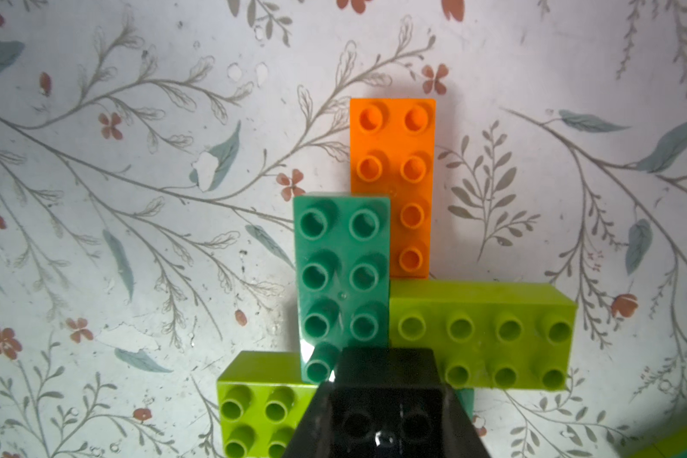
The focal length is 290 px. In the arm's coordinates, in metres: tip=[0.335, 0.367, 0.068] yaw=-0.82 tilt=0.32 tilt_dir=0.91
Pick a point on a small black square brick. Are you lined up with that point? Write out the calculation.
Small black square brick: pixel (386, 449)
Going straight down, the gripper lands at: (388, 401)
Error right in the image ≈ 0.000 m
Error up in the image ≈ -0.003 m
Image right, in the arm's axes = (cos(yaw), sin(yaw)) = (cos(-0.82), sin(-0.82)) = (0.682, -0.731)
Image up, in the arm's axes = (-sin(yaw), cos(yaw)) = (0.731, 0.682)
Move = error right · image right + error up · image up = 0.000 · (0.682, -0.731) + (-0.003) · (0.731, 0.682) = (-0.002, -0.002) m
Goal = tip + move = (0.335, 0.367) + (-0.002, -0.002) = (0.333, 0.365) m
Distance to move = √((-0.002)² + (-0.002)²) = 0.003 m
Lined up (within 0.02 m)? 0.003 < 0.02, so yes
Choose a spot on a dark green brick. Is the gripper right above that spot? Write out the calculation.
Dark green brick: pixel (340, 271)
Going straight down, the gripper lands at: (388, 401)
Error right in the image ≈ -0.017 m
Error up in the image ≈ 0.039 m
Image right, in the arm's axes = (cos(yaw), sin(yaw)) = (cos(-0.82), sin(-0.82)) = (0.682, -0.731)
Image up, in the arm's axes = (-sin(yaw), cos(yaw)) = (0.731, 0.682)
Move = error right · image right + error up · image up = -0.017 · (0.682, -0.731) + 0.039 · (0.731, 0.682) = (0.017, 0.039) m
Goal = tip + move = (0.335, 0.367) + (0.017, 0.039) = (0.352, 0.406) m
Distance to move = √(0.017² + 0.039²) = 0.043 m
Lined up (within 0.02 m)? 0.043 ≥ 0.02, so no
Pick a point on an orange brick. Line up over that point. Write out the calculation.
Orange brick: pixel (392, 163)
Going straight down, the gripper lands at: (388, 401)
Error right in the image ≈ 0.000 m
Error up in the image ≈ 0.073 m
Image right, in the arm's axes = (cos(yaw), sin(yaw)) = (cos(-0.82), sin(-0.82)) = (0.682, -0.731)
Image up, in the arm's axes = (-sin(yaw), cos(yaw)) = (0.731, 0.682)
Move = error right · image right + error up · image up = 0.000 · (0.682, -0.731) + 0.073 · (0.731, 0.682) = (0.053, 0.050) m
Goal = tip + move = (0.335, 0.367) + (0.053, 0.050) = (0.388, 0.417) m
Distance to move = √(0.053² + 0.050²) = 0.073 m
Lined up already (within 0.02 m)? 0.073 ≥ 0.02, so no
